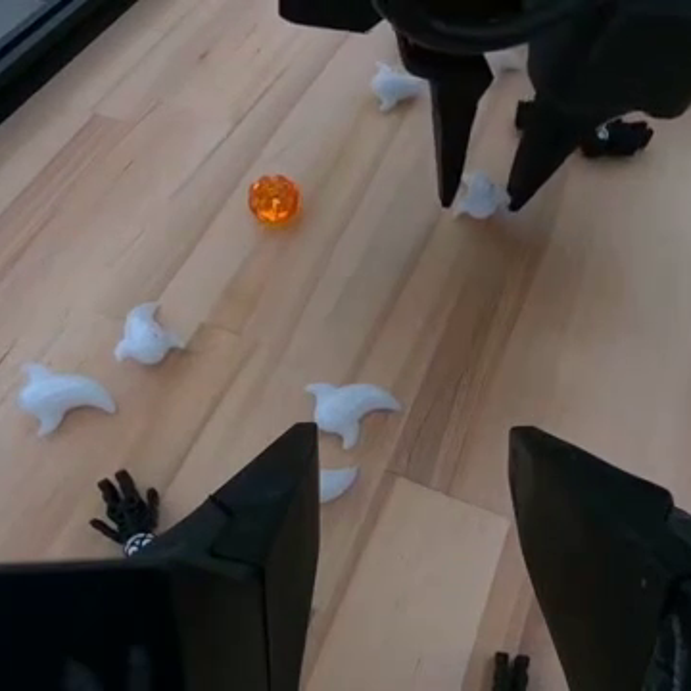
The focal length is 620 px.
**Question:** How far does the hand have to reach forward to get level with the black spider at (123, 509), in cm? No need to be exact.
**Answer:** approximately 8 centimeters

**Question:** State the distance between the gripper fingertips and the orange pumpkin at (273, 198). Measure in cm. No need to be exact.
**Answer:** approximately 20 centimeters

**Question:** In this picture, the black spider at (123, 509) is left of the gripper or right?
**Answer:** left

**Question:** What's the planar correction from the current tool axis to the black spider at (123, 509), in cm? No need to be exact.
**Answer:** left: 10 centimeters / down: 7 centimeters

